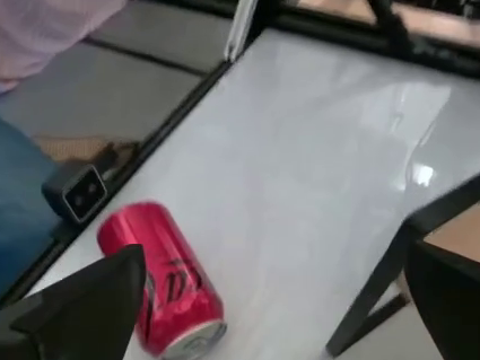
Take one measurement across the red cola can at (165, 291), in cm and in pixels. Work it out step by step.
Real size ≈ 13.1 cm
Opposite edges: (124, 208), (198, 355)
Size in pixels = √((198 − 124)² + (355 − 208)²) = 165 px
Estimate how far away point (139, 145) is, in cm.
44.9
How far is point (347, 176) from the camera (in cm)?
42.1
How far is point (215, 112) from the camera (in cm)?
49.7
